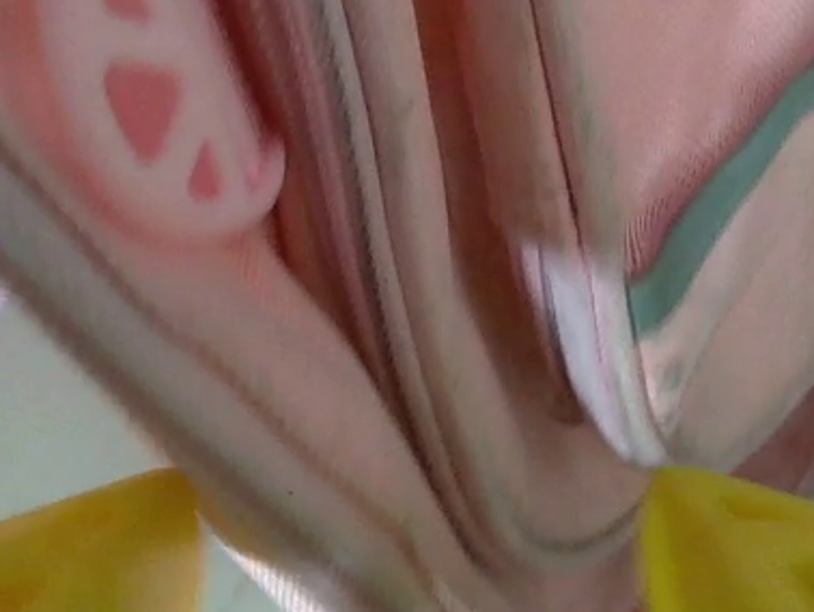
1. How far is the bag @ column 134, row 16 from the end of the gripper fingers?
6.1 centimetres.
